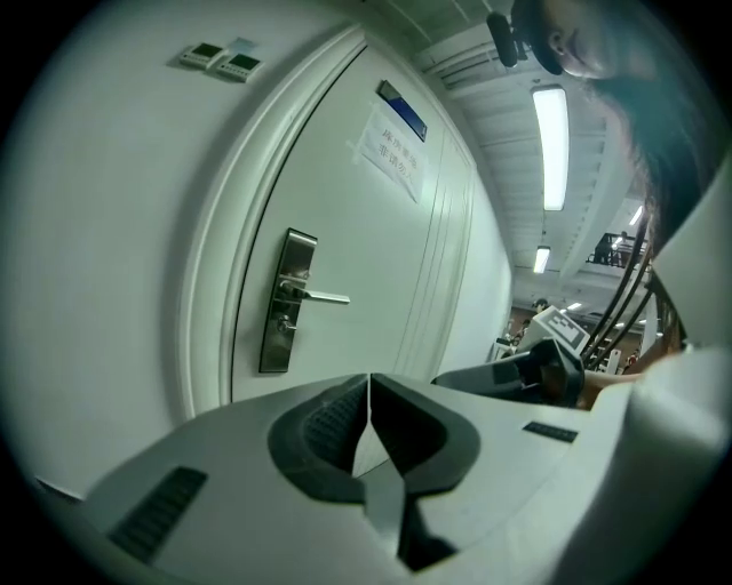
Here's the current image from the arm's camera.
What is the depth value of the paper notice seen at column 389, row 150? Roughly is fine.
46 centimetres
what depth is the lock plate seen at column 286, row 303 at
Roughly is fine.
35 centimetres
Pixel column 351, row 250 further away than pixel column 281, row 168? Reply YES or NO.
YES
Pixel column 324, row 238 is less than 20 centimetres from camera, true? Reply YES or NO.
NO
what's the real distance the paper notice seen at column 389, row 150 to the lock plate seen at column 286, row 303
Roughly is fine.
55 centimetres
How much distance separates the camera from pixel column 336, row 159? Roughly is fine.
37 centimetres
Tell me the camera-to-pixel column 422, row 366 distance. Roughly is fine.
82 centimetres
